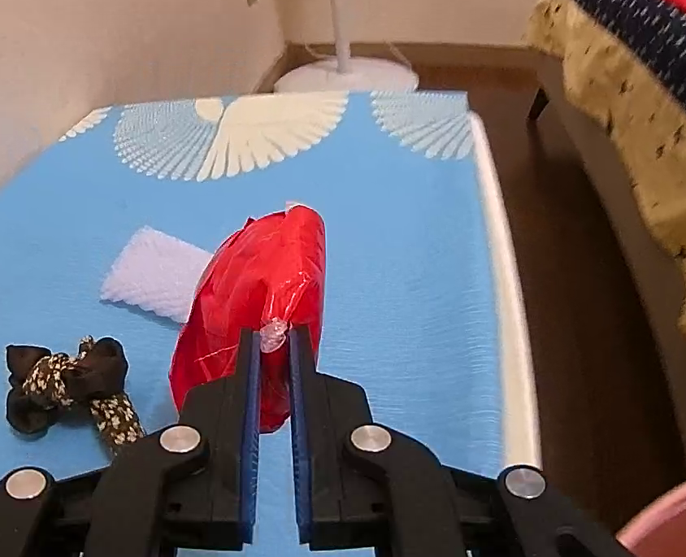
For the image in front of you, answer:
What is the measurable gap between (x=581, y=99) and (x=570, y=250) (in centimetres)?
28.4

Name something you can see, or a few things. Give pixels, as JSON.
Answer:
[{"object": "red plastic wrapper", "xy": [266, 299]}]

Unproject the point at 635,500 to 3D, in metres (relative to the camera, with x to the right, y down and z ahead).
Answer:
(0.382, 0.291, 0.517)

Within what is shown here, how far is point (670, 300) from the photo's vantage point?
0.466 m

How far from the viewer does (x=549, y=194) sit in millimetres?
975

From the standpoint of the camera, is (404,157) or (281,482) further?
(404,157)

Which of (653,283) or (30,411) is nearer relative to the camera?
(30,411)

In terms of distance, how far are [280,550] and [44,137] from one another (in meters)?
0.506

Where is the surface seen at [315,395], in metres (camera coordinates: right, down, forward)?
(-0.005, 0.023, 0.095)

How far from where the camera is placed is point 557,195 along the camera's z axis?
97.2 cm

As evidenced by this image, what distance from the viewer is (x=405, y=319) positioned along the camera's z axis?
0.290 meters

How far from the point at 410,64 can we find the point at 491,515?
1.534 m

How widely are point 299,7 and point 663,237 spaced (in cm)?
125.8

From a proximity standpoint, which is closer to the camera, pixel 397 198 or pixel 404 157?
pixel 397 198

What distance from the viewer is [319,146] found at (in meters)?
0.446

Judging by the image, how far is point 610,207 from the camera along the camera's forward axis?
0.654m

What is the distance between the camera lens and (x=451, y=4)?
129.9cm

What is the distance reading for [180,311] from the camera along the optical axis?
0.289m
